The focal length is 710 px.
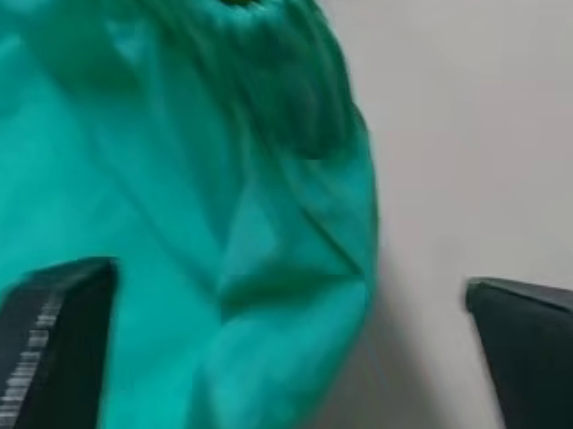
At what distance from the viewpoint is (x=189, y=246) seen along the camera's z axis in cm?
20.1

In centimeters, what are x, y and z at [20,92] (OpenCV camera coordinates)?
(-10.0, -4.6, 26.5)

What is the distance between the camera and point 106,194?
22.8cm

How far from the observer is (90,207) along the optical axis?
225 mm

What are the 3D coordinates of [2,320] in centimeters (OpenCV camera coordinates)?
(-2.9, 1.1, 7.2)

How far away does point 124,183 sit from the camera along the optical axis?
0.225 meters

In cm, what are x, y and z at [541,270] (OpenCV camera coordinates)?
(6.4, 1.4, 18.3)

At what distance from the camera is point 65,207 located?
0.743 feet

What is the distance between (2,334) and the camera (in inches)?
2.73

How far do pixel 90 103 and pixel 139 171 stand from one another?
0.040 meters

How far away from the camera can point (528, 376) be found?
87mm

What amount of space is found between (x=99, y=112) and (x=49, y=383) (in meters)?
0.187

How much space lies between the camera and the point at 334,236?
0.414ft

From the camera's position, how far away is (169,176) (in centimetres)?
21.4
